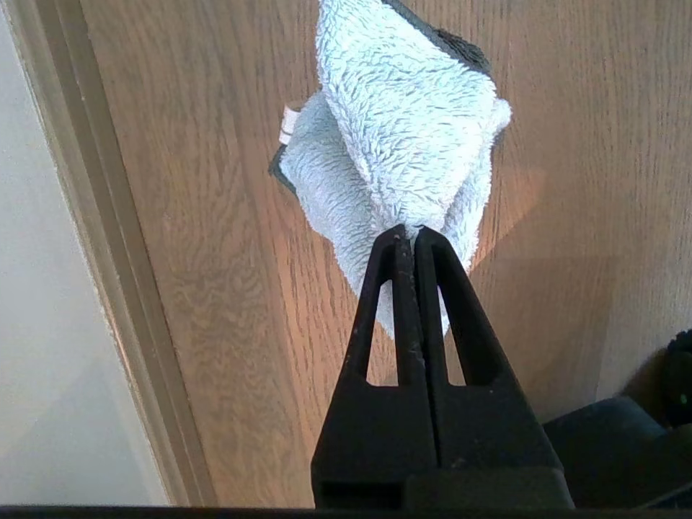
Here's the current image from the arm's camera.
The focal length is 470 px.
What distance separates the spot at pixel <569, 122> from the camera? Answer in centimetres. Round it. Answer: 42 centimetres
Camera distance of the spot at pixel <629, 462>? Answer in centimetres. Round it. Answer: 36 centimetres
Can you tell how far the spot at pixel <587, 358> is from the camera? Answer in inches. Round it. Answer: 20 inches
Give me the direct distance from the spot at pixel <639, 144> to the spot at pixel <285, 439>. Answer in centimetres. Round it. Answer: 52 centimetres
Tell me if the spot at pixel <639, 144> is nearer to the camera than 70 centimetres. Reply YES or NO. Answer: YES
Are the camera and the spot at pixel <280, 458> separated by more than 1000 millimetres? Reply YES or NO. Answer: NO
